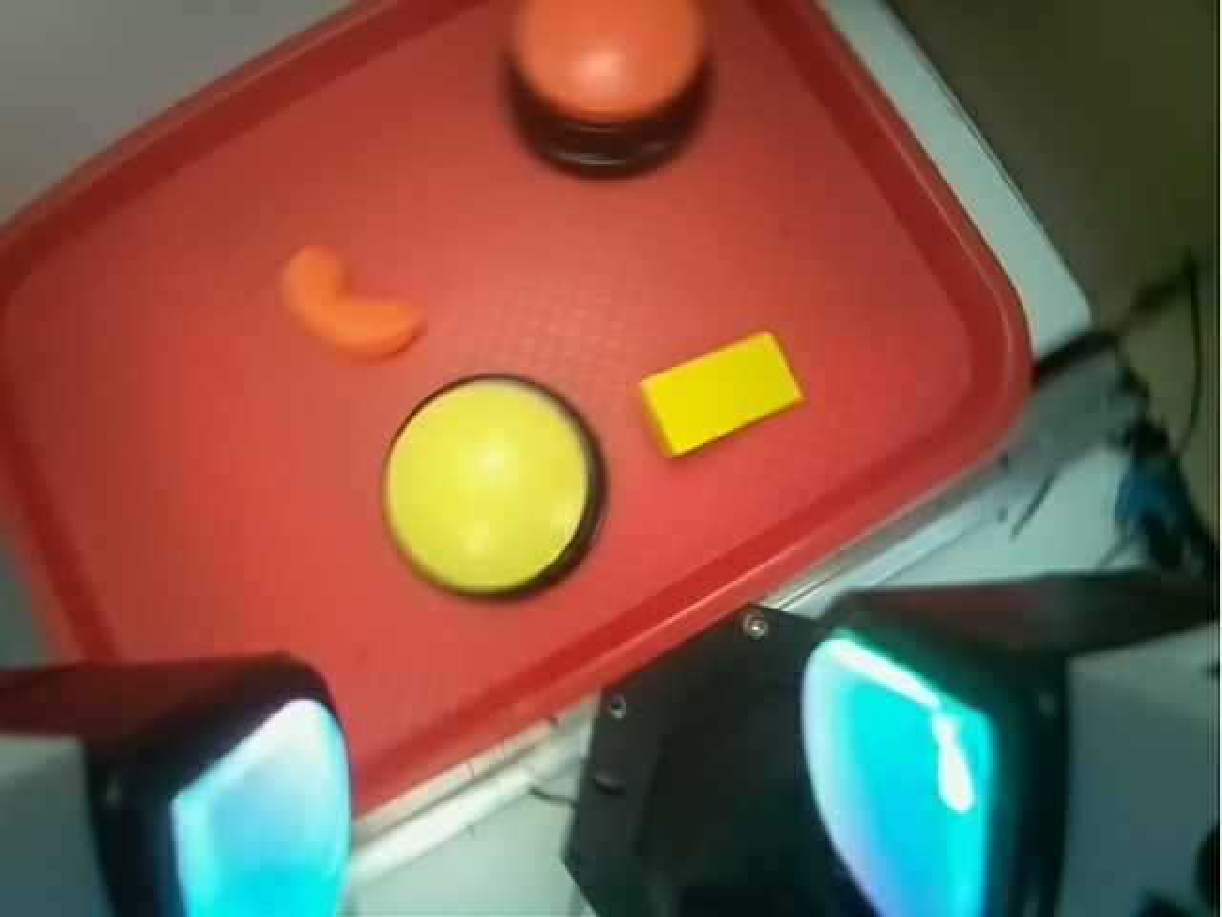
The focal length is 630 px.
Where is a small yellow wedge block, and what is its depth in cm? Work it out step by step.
Pixel: (720, 392)
Opposite edges: (703, 355), (735, 430)
Size in the image = √((735 − 703)² + (430 − 355)²) = 82 px
Actual size ≈ 3.2 cm
Depth = focal length × actual size ÷ size in the image = 630 × 3.2 ÷ 82 = 24.6 cm
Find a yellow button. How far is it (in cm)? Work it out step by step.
Pixel: (491, 484)
Opposite edges: (384, 486), (602, 486)
Size in the image = 602 − 384 = 218 px
Actual size ≈ 8.0 cm
Depth = focal length × actual size ÷ size in the image = 630 × 8.0 ÷ 218 = 23.1 cm
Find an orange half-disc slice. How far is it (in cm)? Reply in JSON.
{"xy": [344, 306], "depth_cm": 26.0}
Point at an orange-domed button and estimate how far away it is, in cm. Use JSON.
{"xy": [608, 67], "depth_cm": 23.7}
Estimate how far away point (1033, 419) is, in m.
0.251
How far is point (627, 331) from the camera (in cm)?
26.2
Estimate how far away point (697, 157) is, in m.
0.268
